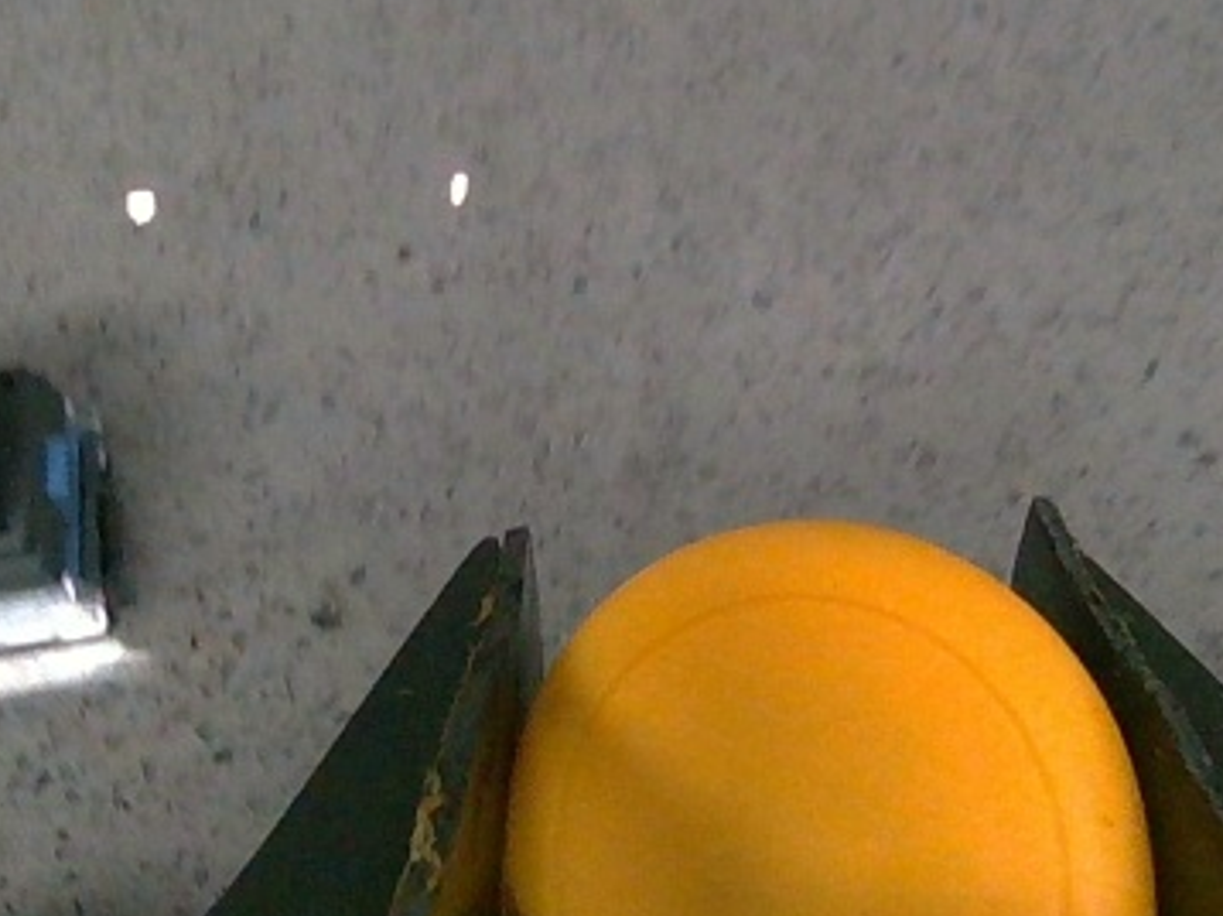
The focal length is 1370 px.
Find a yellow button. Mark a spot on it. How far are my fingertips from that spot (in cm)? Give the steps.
Where the fingertips would meet: pixel (747, 567), depth ≈ 10.2 cm
Yellow button: pixel (828, 822), depth ≈ 7.5 cm
Ahead = object depth − fingertip depth = 7.5 − 10.2 = -2.7 cm
Right of the fingertips ≈ 0.2 cm
Down from the fingertips ≈ 0.8 cm
Straight-line distance = √(ahead² + right² + down²) = √((-2.7)² + 0.2² + 0.8²) = 2.8 cm
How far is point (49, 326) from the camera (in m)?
0.225
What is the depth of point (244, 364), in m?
0.223
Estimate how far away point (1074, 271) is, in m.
0.247
